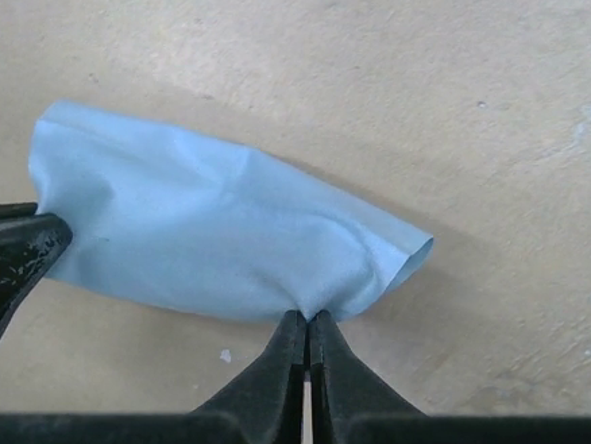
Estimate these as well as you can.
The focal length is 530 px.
Input: How far does the camera sit from the point at 238,78? Give it in m. Leave out the unit.
Output: 0.206
Input: How far does the camera sit from the point at 590,323? Give it in m. Leave out the unit.
Output: 0.184
Input: How far does the camera sit from the point at 324,284? Give it in m. Leave out the unit.
Output: 0.145
Input: How far does the camera sit from the point at 572,280? Give it in m. Leave out the unit.
Output: 0.184
Input: How far does the camera sit from the point at 383,81? Give it in m. Leave out the unit.
Output: 0.193
Input: How far does the camera sit from the point at 396,343? Give it in m. Leave out the unit.
Output: 0.202
Input: Work out how far the point at 64,138 is from the camera's viewpoint. Give it in m. Leave out the unit.
Output: 0.166
